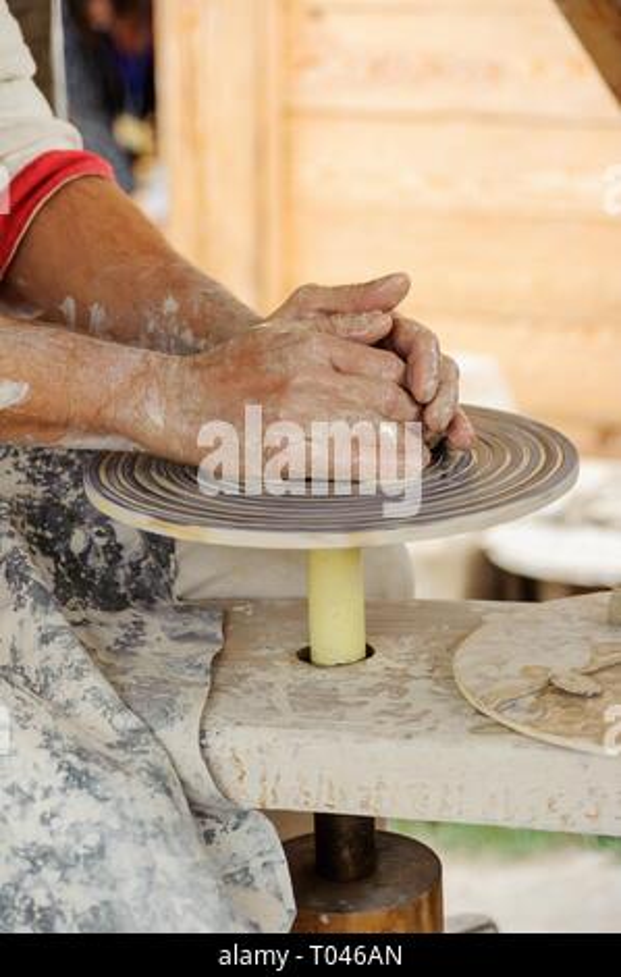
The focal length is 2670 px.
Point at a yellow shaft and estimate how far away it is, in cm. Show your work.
Pixel: (337, 608)
Opposite edges: (335, 549), (337, 664)
Apparent span = √((337 - 335)² + (664 - 549)²) = 115 px
True span ≈ 7.5 cm
Distance from the camera = focal length · true span / apparent span = 2670 · 7.5 / 115 = 174.1 cm
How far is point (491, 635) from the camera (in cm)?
178.5
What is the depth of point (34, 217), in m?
2.080
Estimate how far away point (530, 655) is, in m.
1.746
